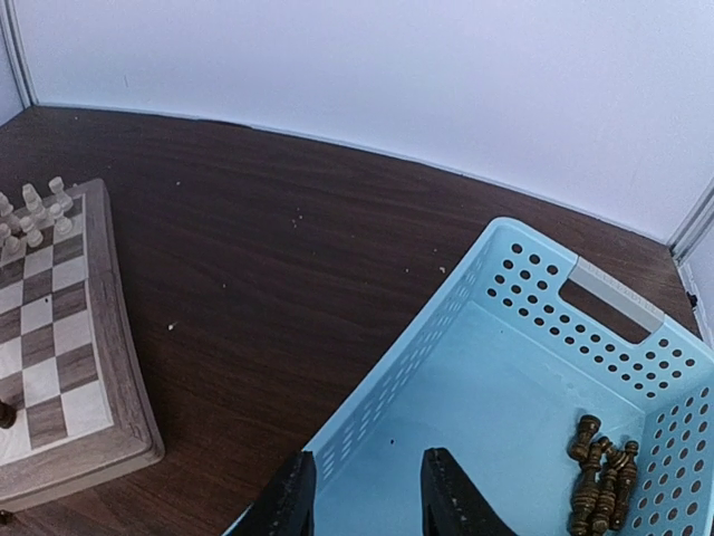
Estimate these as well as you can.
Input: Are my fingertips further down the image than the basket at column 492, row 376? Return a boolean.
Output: True.
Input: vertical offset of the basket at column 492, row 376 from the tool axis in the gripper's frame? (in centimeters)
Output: Move the gripper 8.9 centimeters down.
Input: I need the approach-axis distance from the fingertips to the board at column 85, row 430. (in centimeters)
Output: Approx. 5.1 centimeters.
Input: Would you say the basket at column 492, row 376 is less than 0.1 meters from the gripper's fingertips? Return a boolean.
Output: False
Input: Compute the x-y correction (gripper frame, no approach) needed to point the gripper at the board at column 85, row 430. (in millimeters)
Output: Move the gripper 165 millimeters to the left and 69 millimeters down.
